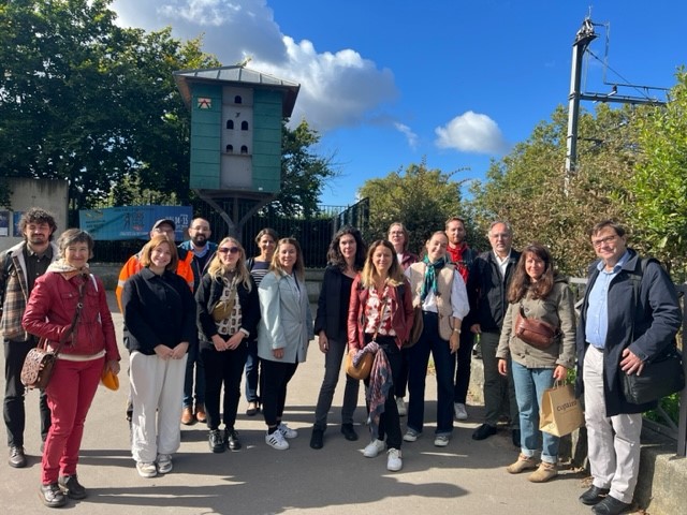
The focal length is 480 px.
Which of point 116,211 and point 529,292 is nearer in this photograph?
point 529,292

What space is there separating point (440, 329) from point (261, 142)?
25.6 ft

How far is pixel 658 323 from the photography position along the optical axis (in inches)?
116

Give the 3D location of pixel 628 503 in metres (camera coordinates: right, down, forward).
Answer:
(1.86, 1.61, 3.17)

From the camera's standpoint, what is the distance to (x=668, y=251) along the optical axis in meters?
5.46

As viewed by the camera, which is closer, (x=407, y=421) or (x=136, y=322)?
(x=136, y=322)

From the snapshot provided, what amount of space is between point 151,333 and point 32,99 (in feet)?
45.5

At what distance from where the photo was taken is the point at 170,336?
365cm

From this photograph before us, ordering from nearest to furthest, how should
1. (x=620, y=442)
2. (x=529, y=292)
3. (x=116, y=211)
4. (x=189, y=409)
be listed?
1. (x=620, y=442)
2. (x=529, y=292)
3. (x=189, y=409)
4. (x=116, y=211)

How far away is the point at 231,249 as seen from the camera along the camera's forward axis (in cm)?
416

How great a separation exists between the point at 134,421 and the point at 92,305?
0.94 m

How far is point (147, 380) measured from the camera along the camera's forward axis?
11.9 ft

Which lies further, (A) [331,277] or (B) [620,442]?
(A) [331,277]

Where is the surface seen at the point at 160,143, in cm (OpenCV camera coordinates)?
(-576, -360, 1527)

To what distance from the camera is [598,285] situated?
3.34 meters

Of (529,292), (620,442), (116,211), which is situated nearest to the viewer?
(620,442)

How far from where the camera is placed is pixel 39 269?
3.74 metres

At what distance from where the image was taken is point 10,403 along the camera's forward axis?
3.71m

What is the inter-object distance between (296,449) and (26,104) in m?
14.5

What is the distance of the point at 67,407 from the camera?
3250 millimetres

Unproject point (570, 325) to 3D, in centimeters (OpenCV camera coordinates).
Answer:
(169, 51, 361)

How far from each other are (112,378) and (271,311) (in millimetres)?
1310

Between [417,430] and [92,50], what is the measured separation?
50.4ft
